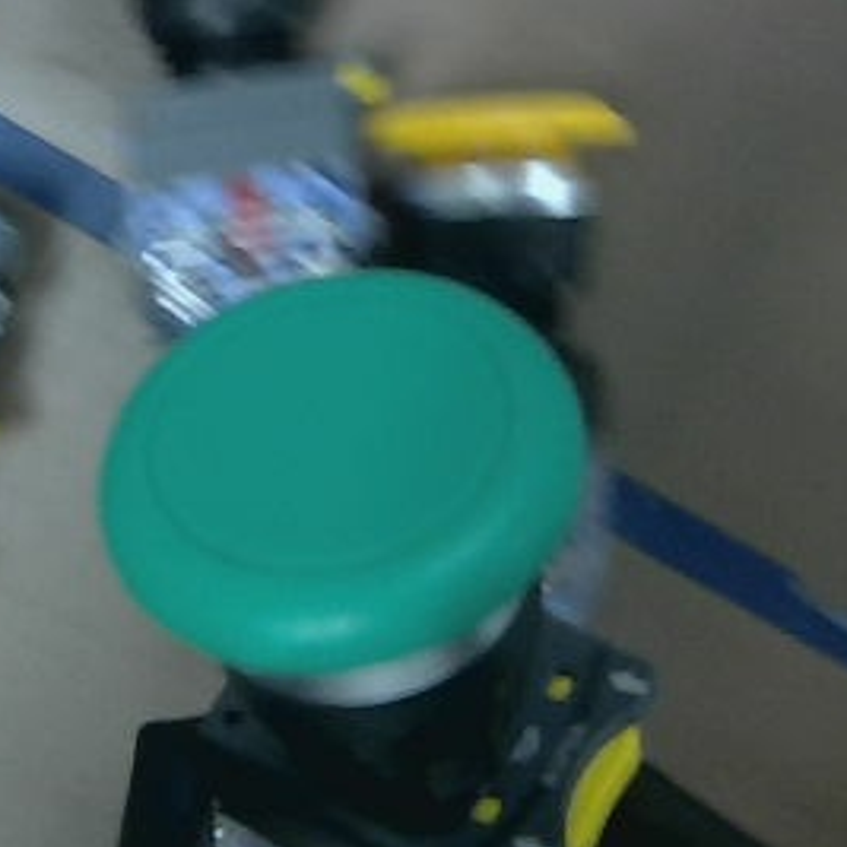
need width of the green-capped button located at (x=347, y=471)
0.04 metres
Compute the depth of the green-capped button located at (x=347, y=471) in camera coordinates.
0.11 metres
